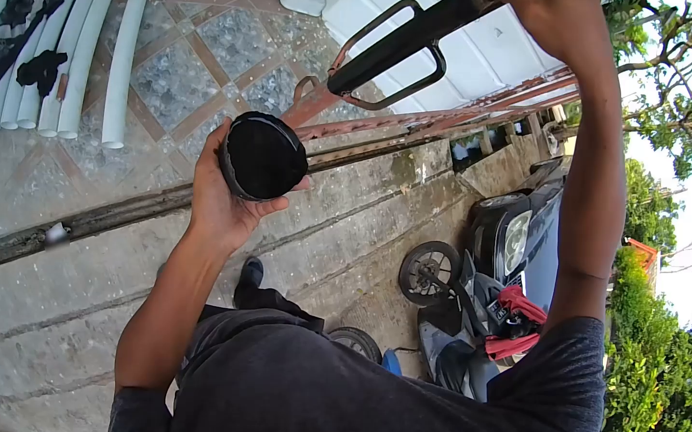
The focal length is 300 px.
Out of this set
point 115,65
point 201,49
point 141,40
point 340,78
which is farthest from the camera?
point 201,49

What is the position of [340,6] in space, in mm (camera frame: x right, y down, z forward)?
(-20, -1111, 1298)

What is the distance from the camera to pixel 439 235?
2347mm

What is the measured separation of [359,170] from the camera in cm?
180.6

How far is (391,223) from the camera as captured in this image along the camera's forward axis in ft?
6.552

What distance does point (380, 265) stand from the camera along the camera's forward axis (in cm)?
197.1

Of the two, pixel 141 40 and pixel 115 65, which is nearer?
pixel 115 65

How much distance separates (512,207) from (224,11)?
2.589 m

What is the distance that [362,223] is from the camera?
1838mm

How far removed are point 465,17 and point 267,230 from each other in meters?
1.310

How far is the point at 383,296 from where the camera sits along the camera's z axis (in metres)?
1.946

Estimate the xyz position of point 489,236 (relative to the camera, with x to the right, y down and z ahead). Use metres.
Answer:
(1.171, 0.190, 2.227)

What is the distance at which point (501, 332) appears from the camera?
1.302 metres

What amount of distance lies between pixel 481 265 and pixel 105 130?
2.465 m

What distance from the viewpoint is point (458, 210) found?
2.618m

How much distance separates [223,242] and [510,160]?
386.2 cm

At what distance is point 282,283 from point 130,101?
113.4 centimetres

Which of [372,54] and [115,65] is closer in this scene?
[372,54]

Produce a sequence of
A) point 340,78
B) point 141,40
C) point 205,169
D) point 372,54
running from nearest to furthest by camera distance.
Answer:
point 205,169
point 372,54
point 340,78
point 141,40

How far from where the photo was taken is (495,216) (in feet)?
7.772

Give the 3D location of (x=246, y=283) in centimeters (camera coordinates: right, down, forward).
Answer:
(-46.0, 32.3, 131.1)

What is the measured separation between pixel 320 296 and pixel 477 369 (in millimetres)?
1079

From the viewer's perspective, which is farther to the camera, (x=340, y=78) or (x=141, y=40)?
(x=141, y=40)
